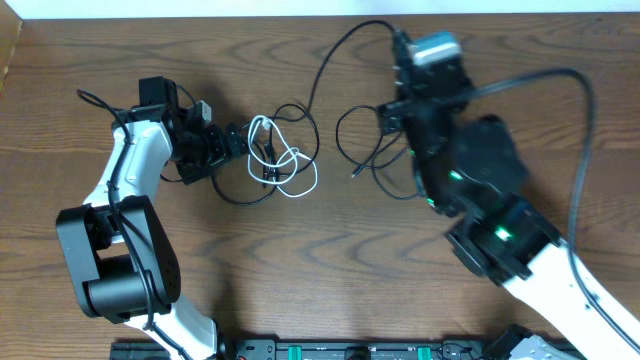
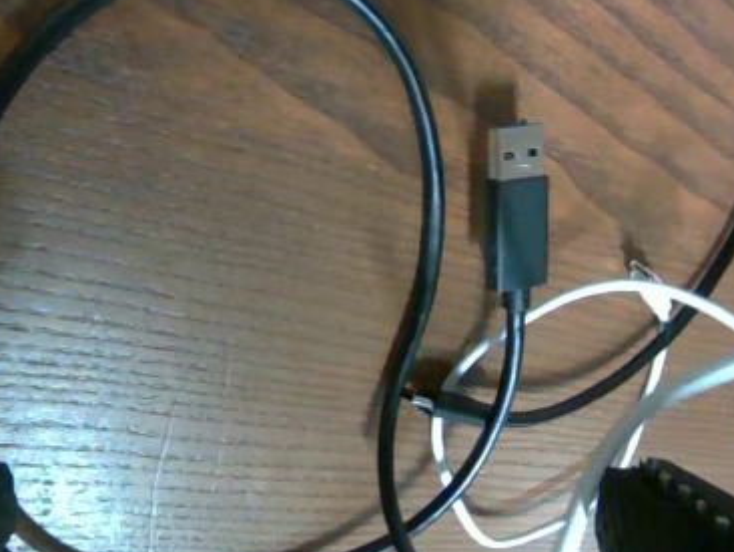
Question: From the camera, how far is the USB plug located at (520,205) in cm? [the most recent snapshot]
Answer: Approximately 16 cm.

